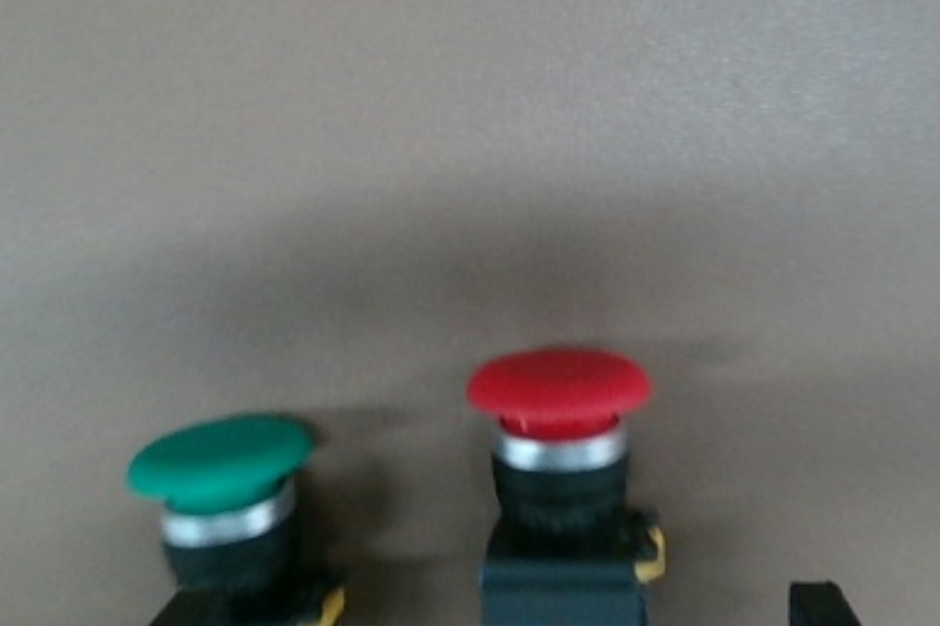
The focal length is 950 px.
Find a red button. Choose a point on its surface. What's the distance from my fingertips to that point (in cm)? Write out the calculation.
Where the fingertips would meet: pixel (510, 602), depth ≈ 16.4 cm
Red button: pixel (563, 551), depth ≈ 20.1 cm
Forward = object depth - fingertip depth = 20.1 - 16.4 = 3.7 cm
Right of the fingertips ≈ 0.9 cm
Down from the fingertips ≈ 0.3 cm
Distance = sqrt(forward^2 + right^2 + down^2) = sqrt(3.7^2 + 0.9^2 + 0.3^2) = 3.8 cm
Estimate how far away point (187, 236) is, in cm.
22.1
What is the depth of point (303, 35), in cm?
21.5
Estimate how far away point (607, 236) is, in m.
0.215
